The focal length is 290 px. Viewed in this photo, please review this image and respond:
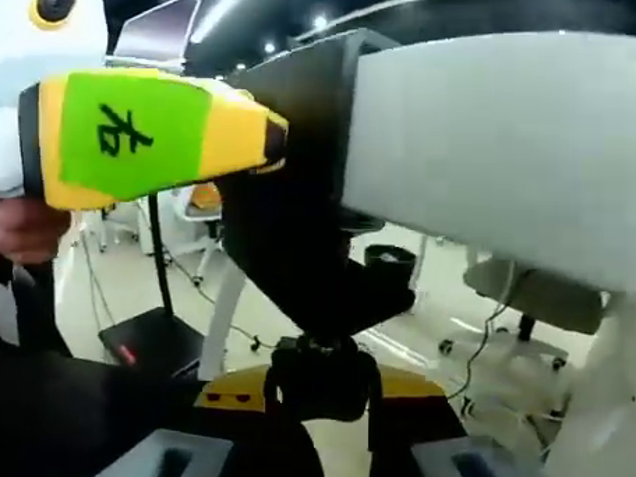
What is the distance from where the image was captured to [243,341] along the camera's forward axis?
3.634 feet

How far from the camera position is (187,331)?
0.984 m

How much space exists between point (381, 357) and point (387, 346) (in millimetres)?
82

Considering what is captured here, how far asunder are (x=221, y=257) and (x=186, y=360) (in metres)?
1.071

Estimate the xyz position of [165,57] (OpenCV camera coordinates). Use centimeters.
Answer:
(-38.5, -44.3, 55.7)

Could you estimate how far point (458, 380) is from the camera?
90.4 centimetres

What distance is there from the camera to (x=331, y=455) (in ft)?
2.102

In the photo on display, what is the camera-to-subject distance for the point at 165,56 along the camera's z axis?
1.827 ft

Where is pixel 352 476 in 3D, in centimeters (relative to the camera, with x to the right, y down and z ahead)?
(8.2, 61.7, 57.2)

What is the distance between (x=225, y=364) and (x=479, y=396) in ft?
2.967

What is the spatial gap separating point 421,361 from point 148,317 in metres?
1.096

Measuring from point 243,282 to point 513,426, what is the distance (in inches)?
37.43

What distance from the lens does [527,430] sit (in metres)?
0.611

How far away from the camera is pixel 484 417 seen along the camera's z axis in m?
0.710

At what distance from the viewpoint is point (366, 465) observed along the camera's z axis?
604 millimetres

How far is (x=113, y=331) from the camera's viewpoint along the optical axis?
883 millimetres

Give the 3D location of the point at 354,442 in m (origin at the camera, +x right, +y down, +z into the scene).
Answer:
(0.099, 0.581, 0.683)
